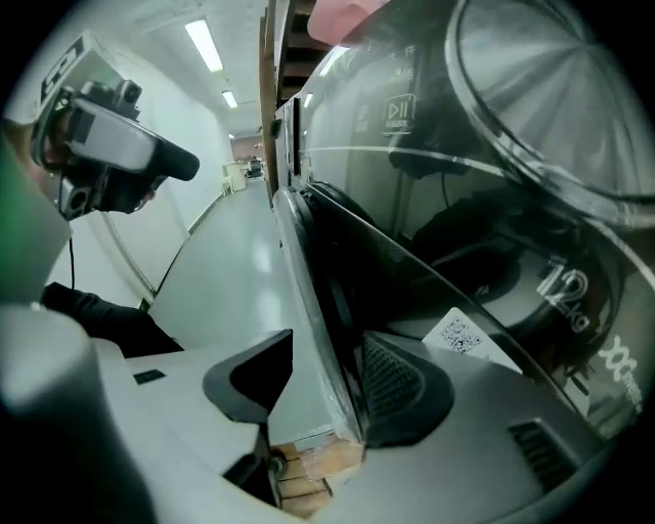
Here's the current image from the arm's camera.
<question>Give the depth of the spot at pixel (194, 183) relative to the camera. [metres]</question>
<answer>1.840 metres</answer>
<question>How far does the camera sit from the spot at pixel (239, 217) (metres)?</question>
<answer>2.039 metres</answer>
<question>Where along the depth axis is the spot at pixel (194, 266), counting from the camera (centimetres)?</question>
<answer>118.8 centimetres</answer>
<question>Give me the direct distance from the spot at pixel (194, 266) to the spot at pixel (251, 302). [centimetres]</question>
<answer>79.6 centimetres</answer>
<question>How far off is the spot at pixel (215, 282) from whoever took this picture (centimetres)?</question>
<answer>106.5 centimetres</answer>
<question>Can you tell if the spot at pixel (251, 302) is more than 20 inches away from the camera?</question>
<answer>yep</answer>
